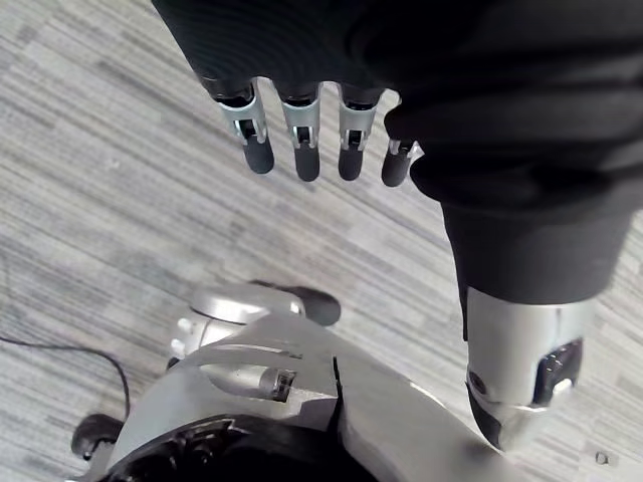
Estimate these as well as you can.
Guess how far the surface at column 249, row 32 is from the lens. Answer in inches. 2.8 inches
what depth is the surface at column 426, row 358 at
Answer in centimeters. 56.8 centimeters
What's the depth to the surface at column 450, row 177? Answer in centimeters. 6.6 centimeters
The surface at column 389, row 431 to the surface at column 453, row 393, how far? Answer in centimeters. 54.4 centimeters
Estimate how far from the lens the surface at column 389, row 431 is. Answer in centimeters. 11.8 centimeters
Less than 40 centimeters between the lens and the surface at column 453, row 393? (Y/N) N
